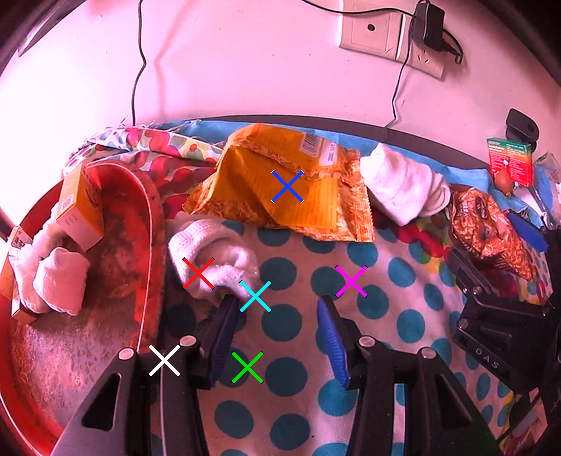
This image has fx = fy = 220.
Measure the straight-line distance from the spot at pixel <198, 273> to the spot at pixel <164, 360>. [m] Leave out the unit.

0.051

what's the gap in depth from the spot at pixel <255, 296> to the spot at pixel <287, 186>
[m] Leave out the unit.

0.022

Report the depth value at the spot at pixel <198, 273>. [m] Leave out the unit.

0.105

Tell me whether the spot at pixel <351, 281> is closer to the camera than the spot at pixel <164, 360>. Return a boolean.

False

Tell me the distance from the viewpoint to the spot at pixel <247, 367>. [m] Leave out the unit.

0.109

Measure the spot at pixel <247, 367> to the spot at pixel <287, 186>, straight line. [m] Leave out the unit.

0.126

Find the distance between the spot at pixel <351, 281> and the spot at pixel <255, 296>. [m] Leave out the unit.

0.065

